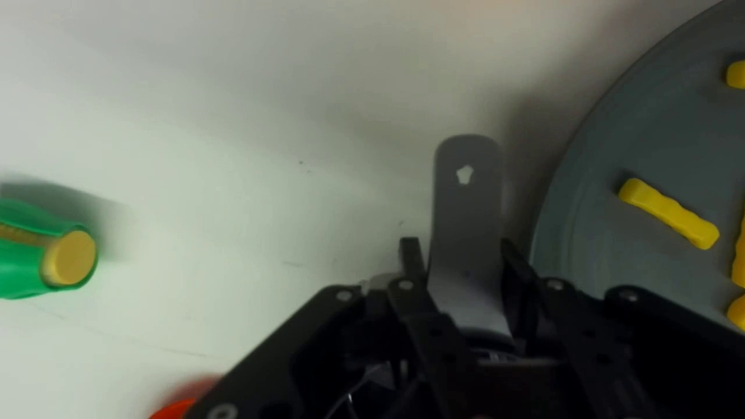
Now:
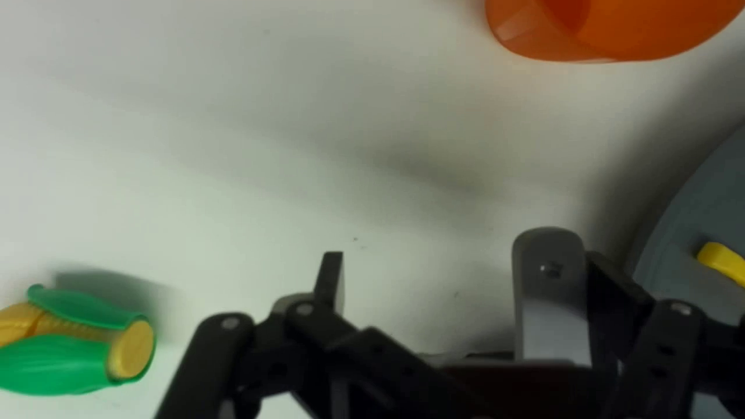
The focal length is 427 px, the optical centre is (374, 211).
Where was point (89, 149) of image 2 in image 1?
[29, 55]
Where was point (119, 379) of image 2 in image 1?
[56, 286]
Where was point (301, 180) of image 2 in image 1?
[247, 98]
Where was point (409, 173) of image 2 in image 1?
[357, 96]
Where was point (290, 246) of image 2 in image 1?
[235, 166]
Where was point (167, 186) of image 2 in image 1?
[110, 98]
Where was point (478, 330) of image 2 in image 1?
hidden
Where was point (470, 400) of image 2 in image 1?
on the gripper
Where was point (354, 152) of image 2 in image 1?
[301, 71]
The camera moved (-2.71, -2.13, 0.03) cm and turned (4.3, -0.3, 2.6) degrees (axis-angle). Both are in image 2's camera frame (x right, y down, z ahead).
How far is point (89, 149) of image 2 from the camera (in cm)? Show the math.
Match in image 1: (29, 55)
Lens distortion: small
Without the rotation = (29, 55) rotated by (-4.3, 0.3, -2.6) degrees = (35, 106)
Parallax in x = 35 − 89 = -54 px
Pixels from centre = 35 − 374 = -339 px
Depth = (focal length × move right − pixels from centre × move ahead) / parallax = (427 × (-2.71) − (-339) × 0.03) / (-54) = (-1157.17 − (-10.17)) / (-54) = -1147 / (-54) = 21.2 cm
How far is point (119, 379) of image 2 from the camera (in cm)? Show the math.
Match in image 1: (56, 286)
Lens distortion: small
Without the rotation = (56, 286) rotated by (-4.3, 0.3, -2.6) degrees = (58, 334)
Parallax in x = 58 − 119 = -61 px
Pixels from centre = 58 − 374 = -316 px
Depth = (focal length × move right − pixels from centre × move ahead) / parallax = (427 × (-2.71) − (-316) × 0.03) / (-61) = (-1157.17 − (-9.48)) / (-61) = -1147.69 / (-61) = 18.8 cm
